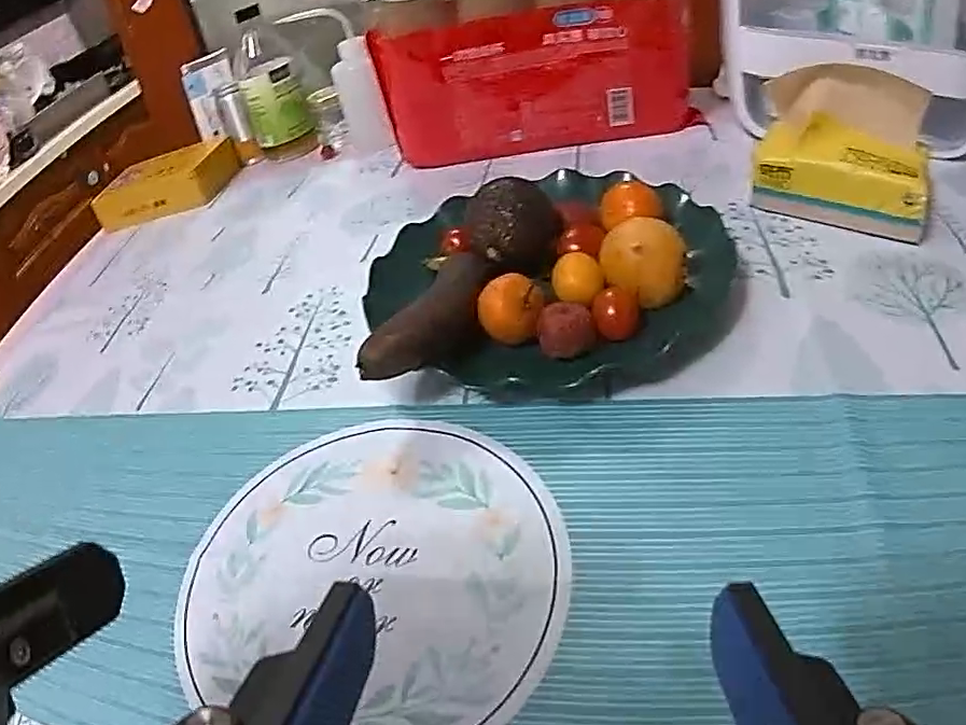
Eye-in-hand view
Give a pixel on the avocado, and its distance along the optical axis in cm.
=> [511, 225], 40.3 centimeters
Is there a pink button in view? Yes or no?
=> no
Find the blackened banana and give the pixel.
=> [422, 322]
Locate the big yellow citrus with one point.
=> [645, 261]
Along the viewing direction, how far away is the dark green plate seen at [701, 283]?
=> I'd estimate 38.9 centimeters.
